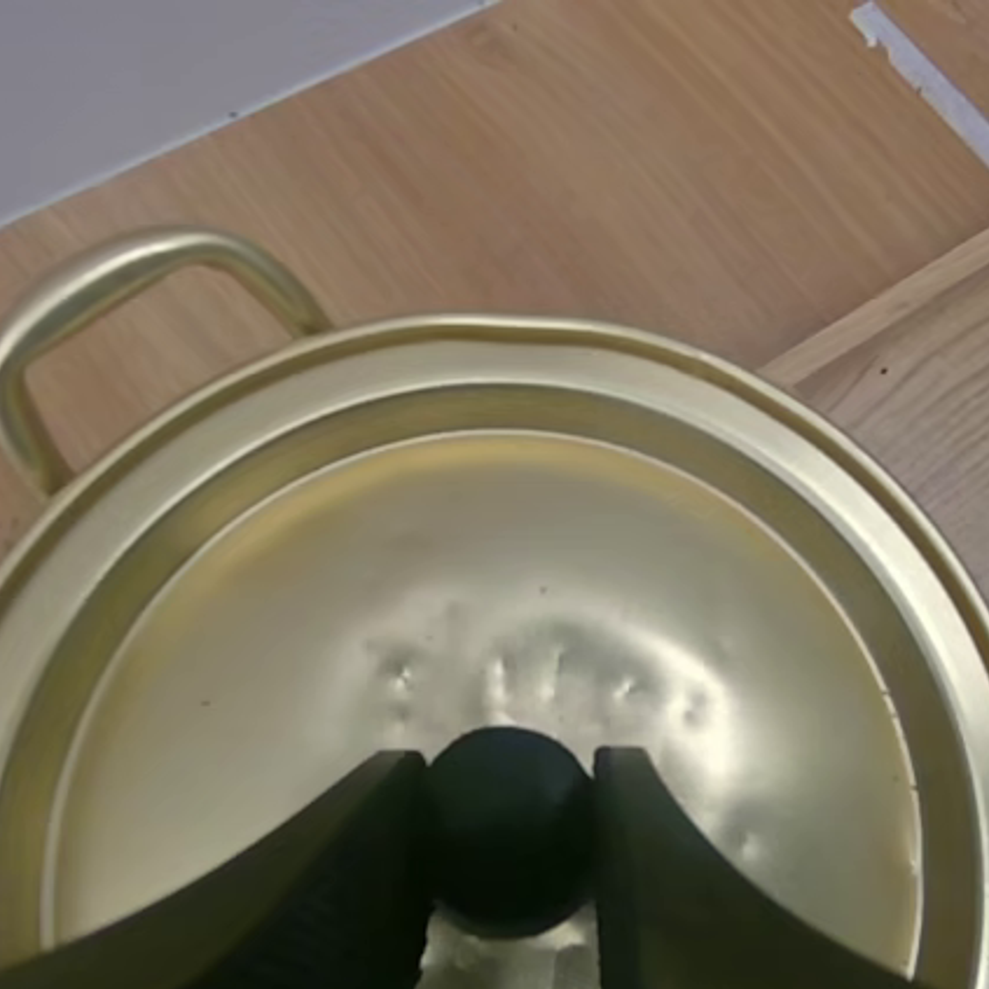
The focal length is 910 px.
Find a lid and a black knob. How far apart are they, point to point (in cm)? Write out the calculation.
Lid: at (616, 538), depth ≈ 15.0 cm
Black knob: at (510, 824), depth ≈ 11.3 cm
Gap across the image ≈ 3.9 cm
Depth gap = 15.0 - 11.3 = 3.7 cm
Distance = sqrt(gap across the image^2 + depth gap^2) = sqrt(3.9^2 + 3.7^2) = 5.4 cm
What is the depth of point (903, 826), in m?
0.14
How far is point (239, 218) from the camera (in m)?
0.24
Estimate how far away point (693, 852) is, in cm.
8.9
